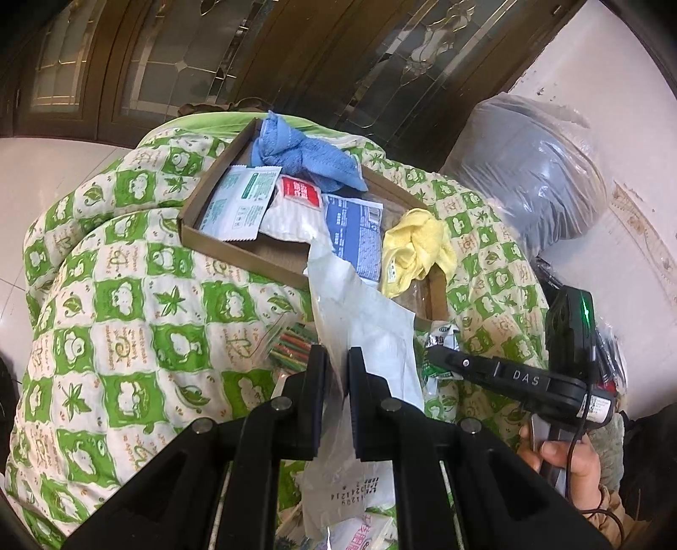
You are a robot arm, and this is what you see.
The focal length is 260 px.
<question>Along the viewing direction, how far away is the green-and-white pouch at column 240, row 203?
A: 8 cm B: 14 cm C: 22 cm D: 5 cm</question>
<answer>C</answer>
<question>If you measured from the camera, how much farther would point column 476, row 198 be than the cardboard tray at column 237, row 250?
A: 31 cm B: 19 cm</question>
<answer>B</answer>
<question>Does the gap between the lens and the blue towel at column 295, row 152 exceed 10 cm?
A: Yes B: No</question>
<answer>A</answer>
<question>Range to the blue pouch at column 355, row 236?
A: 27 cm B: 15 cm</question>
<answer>A</answer>
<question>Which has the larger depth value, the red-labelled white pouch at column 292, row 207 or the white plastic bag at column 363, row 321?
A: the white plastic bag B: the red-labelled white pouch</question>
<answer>B</answer>
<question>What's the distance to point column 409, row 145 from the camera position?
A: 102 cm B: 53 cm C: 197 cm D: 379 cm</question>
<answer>A</answer>
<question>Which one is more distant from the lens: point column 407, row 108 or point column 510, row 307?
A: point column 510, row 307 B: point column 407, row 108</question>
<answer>B</answer>
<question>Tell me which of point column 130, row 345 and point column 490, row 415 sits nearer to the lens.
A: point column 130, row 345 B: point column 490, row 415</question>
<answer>A</answer>
